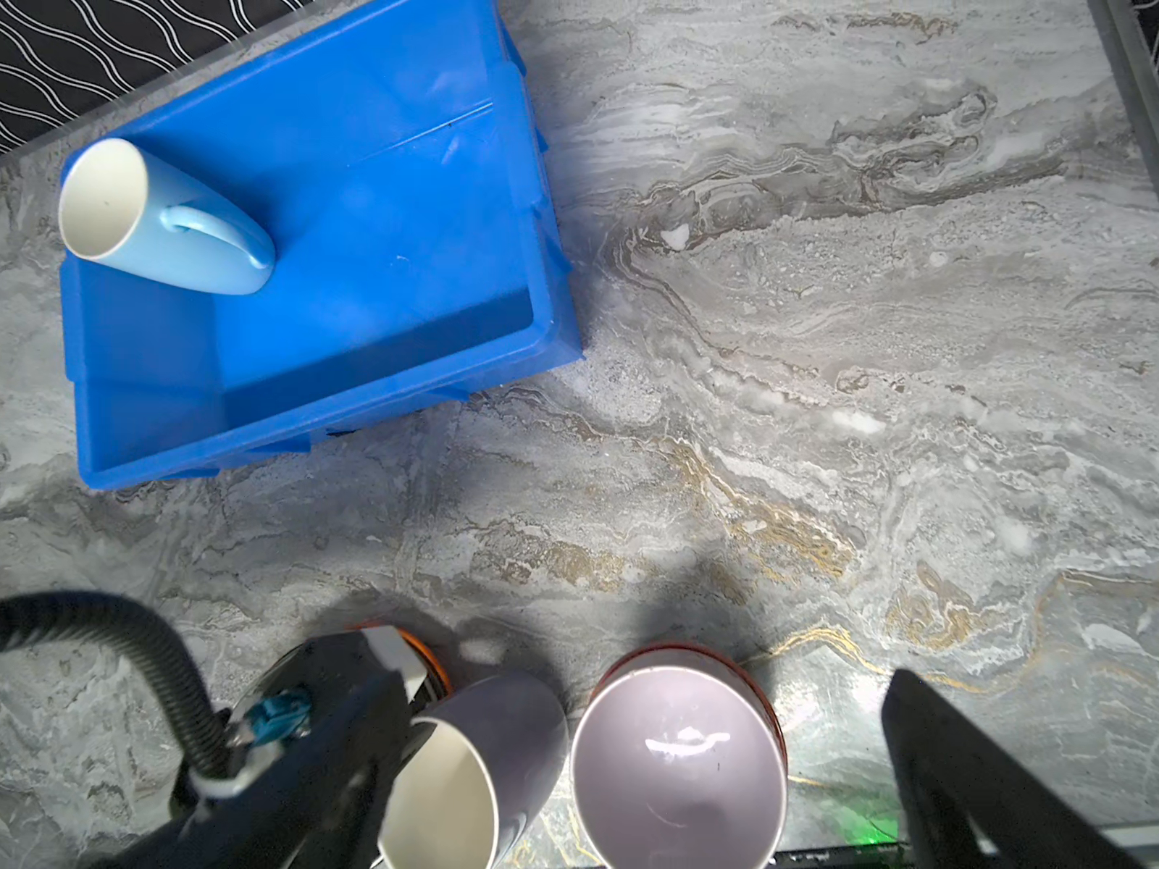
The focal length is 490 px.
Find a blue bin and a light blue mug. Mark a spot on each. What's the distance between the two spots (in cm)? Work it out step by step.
Blue bin: at (371, 140), depth ≈ 40.4 cm
Light blue mug: at (144, 221), depth ≈ 33.3 cm
Gap in the image plane ≈ 14.8 cm
Depth gap = 40.4 - 33.3 = 7.1 cm
Straight-line distance = sqrt(gap in the image plane^2 + depth gap^2) = sqrt(14.8^2 + 7.1^2) = 16.4 cm
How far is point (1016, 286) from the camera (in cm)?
31.1
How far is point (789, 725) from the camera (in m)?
0.318
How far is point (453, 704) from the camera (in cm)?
28.9
